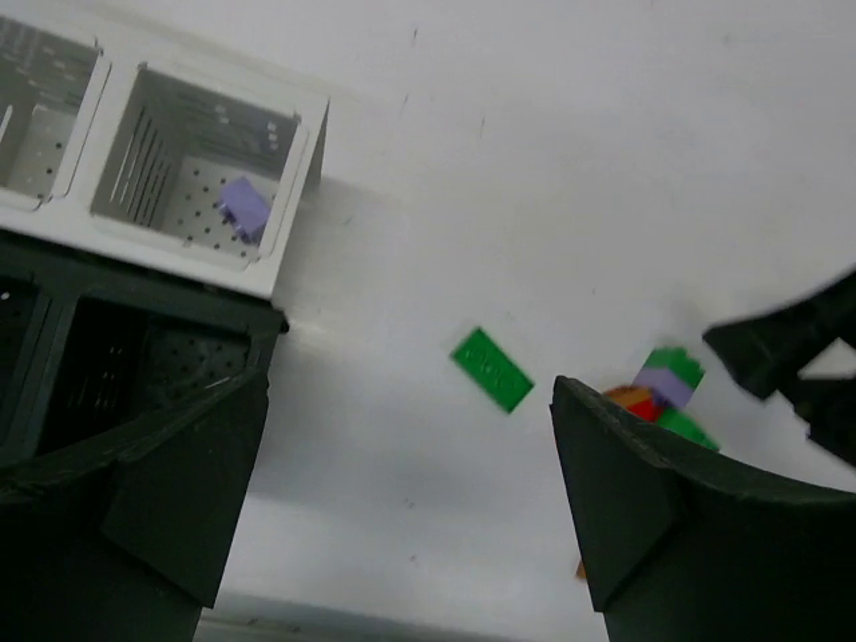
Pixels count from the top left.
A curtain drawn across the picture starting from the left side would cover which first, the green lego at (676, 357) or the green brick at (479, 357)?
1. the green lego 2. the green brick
2.
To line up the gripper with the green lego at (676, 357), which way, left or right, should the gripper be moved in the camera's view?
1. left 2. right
2.
